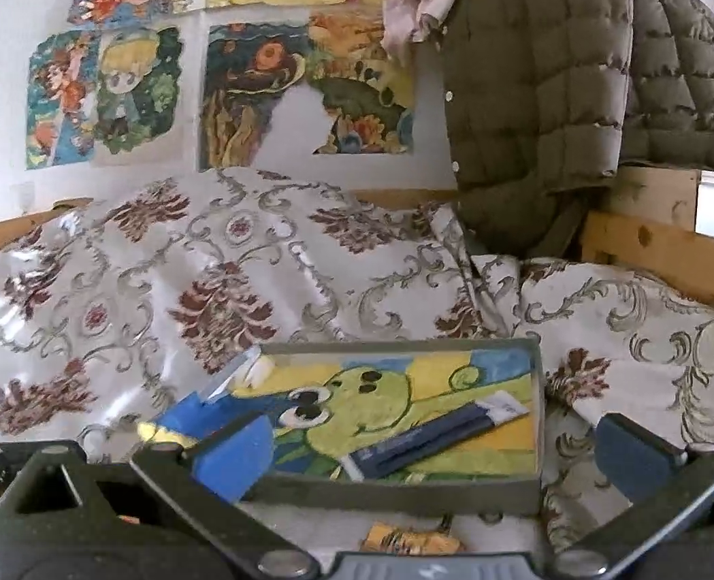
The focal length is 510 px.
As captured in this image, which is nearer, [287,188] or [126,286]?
[126,286]

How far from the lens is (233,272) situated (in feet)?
2.471

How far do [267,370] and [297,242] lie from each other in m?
0.246

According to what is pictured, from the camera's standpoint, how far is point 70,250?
816mm

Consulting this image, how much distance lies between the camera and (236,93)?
1173mm

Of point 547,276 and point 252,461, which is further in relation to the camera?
point 547,276

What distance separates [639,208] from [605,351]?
248 millimetres

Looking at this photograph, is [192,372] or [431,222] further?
[431,222]

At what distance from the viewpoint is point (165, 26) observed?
3.690 ft

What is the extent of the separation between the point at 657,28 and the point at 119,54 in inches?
49.45

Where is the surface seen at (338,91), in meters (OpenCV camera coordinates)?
(-0.056, -0.484, 1.175)

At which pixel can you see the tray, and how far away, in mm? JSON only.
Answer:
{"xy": [400, 492], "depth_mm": 344}

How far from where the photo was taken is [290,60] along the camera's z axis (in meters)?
1.156

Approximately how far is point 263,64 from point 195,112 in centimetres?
20.7

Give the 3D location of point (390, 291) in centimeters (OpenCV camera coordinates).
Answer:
(4.8, 0.1, 73.0)

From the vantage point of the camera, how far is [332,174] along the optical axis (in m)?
1.222

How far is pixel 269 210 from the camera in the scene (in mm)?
856

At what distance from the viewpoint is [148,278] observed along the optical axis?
2.412 feet
